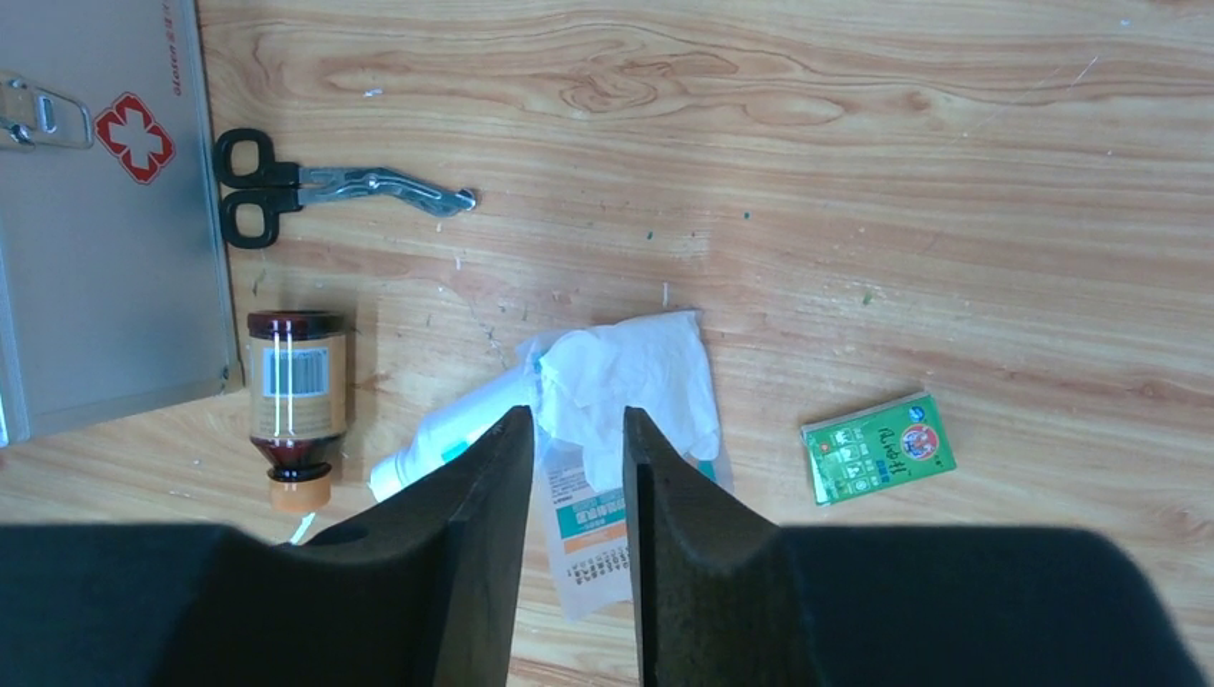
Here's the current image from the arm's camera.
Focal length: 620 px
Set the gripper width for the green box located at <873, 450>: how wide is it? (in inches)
About 1.4 inches
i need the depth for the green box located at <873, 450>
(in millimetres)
About 266 millimetres
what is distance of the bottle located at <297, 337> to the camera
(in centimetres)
About 28.8 centimetres
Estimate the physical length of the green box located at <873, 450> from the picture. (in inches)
About 2.3 inches
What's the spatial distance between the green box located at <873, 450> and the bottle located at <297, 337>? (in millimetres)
About 267 millimetres
